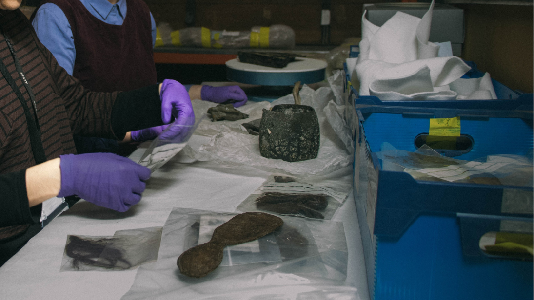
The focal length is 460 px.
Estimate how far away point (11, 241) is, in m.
0.874
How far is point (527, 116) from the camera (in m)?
0.817
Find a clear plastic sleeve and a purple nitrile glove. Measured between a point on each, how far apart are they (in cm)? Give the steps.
Clear plastic sleeve: at (111, 250), depth ≈ 75.7 cm
Purple nitrile glove: at (103, 179), depth ≈ 82.7 cm
Gap in the image plane ≈ 11.9 cm
Depth gap = 82.7 - 75.7 = 7.0 cm
Total distance = sqrt(gap in the image plane^2 + depth gap^2) = sqrt(11.9^2 + 7.0^2) = 13.8 cm
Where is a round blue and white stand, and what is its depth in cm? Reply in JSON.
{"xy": [275, 77], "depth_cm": 160.5}
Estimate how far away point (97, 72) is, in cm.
138.3
